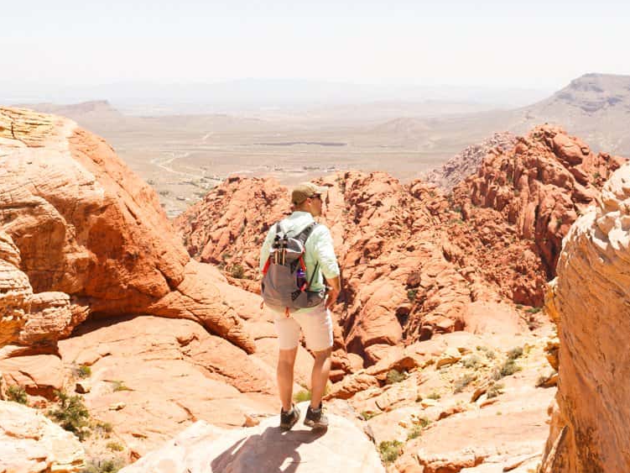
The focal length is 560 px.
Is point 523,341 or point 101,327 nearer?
point 101,327

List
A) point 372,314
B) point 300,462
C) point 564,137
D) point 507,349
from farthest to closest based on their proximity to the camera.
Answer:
point 564,137 > point 372,314 > point 507,349 > point 300,462

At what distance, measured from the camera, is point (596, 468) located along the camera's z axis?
16.3 feet

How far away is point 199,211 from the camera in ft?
166

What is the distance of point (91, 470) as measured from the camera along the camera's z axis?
9.26 meters

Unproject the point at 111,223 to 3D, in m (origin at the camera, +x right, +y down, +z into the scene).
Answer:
(-5.67, -0.37, 15.59)

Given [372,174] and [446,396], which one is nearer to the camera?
[446,396]

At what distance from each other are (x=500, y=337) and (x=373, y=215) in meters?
16.3

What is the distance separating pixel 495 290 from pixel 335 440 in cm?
2715

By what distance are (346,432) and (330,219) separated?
1319 inches

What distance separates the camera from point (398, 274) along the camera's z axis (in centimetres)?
3011

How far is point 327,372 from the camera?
595 cm

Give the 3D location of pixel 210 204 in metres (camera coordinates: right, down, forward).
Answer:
(-9.35, -2.83, 50.01)

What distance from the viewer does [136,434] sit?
11945 mm

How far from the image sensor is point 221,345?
17462mm

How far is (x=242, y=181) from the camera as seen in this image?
50.3 meters

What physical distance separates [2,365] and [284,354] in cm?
980

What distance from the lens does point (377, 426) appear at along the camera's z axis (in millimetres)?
14660

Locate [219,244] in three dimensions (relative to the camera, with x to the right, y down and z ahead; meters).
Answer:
(-7.26, 0.64, 42.60)

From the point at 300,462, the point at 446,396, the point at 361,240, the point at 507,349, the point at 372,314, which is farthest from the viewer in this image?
the point at 361,240

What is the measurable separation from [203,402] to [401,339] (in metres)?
15.0

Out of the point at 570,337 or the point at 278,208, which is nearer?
the point at 570,337

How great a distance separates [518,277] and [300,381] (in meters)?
20.0
